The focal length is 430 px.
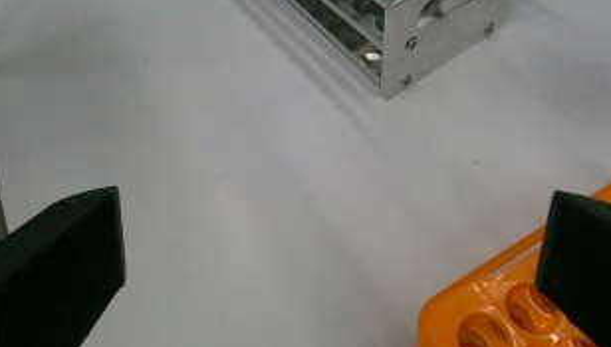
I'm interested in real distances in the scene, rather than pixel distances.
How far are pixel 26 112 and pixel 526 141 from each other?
13.54 inches

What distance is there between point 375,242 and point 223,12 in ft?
0.738

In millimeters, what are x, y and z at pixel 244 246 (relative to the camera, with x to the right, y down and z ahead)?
(-34, 41, 240)

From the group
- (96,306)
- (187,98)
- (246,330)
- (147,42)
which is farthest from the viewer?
(147,42)

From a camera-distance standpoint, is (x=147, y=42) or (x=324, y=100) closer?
(x=324, y=100)

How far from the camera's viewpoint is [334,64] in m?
0.299

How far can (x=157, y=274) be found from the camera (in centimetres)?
23.8

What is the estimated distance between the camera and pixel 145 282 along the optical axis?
23.7 cm

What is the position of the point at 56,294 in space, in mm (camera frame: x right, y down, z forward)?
(-40, 20, 68)

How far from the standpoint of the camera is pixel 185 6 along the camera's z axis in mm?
352

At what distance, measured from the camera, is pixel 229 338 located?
0.217m

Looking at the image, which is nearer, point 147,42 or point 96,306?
point 96,306

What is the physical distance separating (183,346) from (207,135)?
130 mm

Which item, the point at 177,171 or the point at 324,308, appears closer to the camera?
the point at 324,308

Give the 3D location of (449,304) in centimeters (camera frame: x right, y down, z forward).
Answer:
(5.4, 5.0, 16.6)

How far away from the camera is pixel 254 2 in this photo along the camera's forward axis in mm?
343

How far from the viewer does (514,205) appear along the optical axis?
0.233m

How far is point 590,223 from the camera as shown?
0.080 meters

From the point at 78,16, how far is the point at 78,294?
0.365 meters

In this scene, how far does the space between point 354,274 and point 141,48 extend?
241mm

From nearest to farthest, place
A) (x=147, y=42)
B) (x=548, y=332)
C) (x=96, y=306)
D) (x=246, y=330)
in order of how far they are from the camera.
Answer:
(x=96, y=306)
(x=548, y=332)
(x=246, y=330)
(x=147, y=42)

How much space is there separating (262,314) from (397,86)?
0.522ft

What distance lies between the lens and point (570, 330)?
15.7cm
